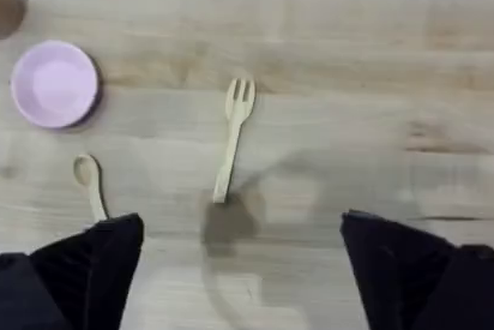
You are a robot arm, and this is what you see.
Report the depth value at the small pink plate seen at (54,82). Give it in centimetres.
40.1 centimetres
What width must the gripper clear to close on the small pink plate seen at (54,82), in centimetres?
8.0 centimetres
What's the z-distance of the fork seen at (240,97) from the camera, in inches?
15.6 inches
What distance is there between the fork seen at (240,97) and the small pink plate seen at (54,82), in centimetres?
17.1 centimetres
